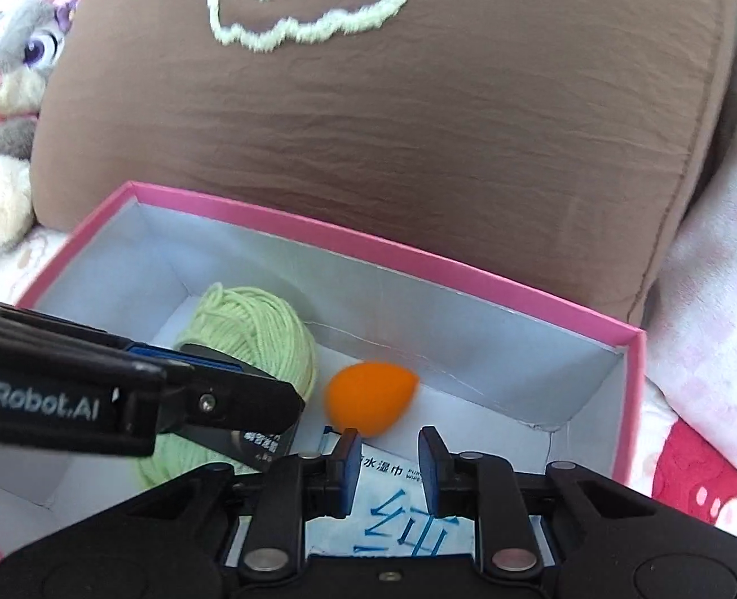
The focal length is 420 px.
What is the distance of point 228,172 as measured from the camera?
23.2 cm

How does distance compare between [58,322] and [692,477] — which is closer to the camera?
[58,322]

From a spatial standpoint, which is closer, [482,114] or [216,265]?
[482,114]

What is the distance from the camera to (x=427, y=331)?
0.654 feet

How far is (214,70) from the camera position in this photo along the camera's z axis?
0.209 m

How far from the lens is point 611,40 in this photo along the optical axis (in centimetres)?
11.7

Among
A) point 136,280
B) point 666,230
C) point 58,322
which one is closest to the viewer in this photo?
point 58,322

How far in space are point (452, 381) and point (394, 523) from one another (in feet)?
0.275

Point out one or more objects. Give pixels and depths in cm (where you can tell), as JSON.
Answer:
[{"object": "patterned bedding", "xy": [732, 461], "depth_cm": 18.2}, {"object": "box", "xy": [393, 260], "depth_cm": 17.4}, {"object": "grey rabbit plush", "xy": [3, 94]}]

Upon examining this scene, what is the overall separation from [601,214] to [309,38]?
0.154m

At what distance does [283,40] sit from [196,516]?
0.205 meters

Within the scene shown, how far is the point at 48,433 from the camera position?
54 millimetres

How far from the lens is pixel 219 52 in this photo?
0.203 m

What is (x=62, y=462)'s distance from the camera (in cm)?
21.5

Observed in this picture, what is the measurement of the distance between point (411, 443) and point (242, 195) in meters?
0.170

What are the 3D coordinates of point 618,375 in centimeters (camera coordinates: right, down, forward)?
(9.8, 2.8, 14.3)

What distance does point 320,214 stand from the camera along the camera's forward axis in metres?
0.215

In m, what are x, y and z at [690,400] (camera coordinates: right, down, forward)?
(0.193, 0.055, 0.192)
